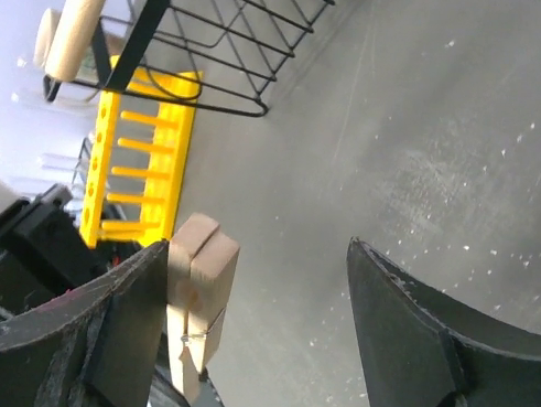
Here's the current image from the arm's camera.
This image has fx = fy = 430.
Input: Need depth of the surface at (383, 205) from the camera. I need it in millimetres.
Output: 303
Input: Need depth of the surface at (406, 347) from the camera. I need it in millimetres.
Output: 89
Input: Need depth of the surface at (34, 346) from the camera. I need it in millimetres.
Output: 63
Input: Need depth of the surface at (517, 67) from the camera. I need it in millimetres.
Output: 240
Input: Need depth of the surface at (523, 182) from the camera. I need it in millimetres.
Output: 233
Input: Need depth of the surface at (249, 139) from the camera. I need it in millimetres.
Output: 435
